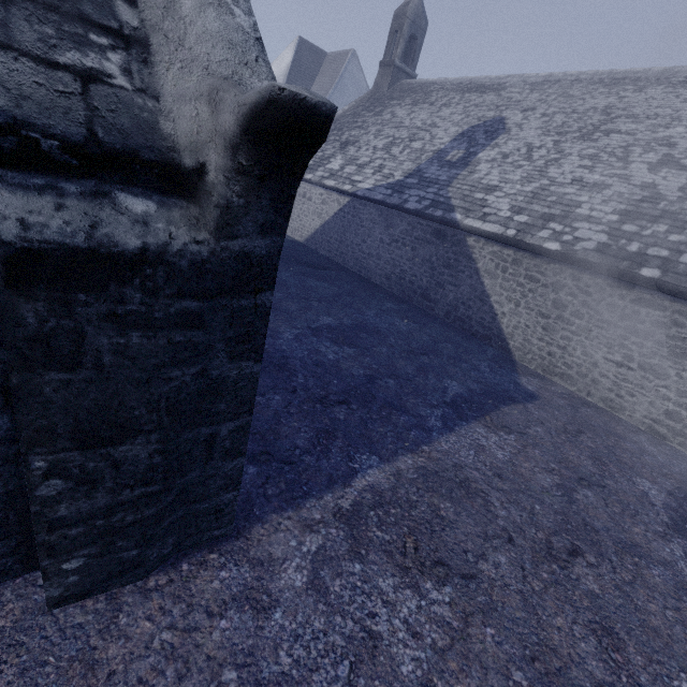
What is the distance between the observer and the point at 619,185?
8.84 meters

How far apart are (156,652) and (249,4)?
4.01 meters

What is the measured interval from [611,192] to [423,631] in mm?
10635

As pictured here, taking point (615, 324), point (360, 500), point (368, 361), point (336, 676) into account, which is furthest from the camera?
point (615, 324)

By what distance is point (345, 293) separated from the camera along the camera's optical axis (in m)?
10.9

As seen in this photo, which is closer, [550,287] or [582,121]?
[550,287]

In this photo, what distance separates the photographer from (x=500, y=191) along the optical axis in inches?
409

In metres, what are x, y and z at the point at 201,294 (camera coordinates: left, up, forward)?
(0.75, 0.26, 1.82)

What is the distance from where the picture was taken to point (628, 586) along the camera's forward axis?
364 centimetres

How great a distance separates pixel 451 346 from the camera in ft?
29.6

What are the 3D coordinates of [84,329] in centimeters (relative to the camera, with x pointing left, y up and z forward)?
(120, 7, 159)

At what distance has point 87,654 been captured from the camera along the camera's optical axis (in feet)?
7.04

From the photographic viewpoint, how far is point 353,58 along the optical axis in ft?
85.4

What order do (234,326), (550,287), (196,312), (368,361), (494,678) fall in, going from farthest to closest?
(550,287), (368,361), (494,678), (234,326), (196,312)

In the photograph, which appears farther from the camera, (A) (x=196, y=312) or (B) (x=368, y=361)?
(B) (x=368, y=361)

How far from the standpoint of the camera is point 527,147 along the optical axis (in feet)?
37.0

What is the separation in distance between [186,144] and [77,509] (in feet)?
6.98

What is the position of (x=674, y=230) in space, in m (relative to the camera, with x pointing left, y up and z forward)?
(-7.22, 2.47, 7.48)

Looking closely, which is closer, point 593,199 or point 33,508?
point 33,508

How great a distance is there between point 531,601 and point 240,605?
2.65m

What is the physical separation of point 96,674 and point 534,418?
6839 millimetres

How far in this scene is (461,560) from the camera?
3.41m

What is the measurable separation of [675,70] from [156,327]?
17339mm
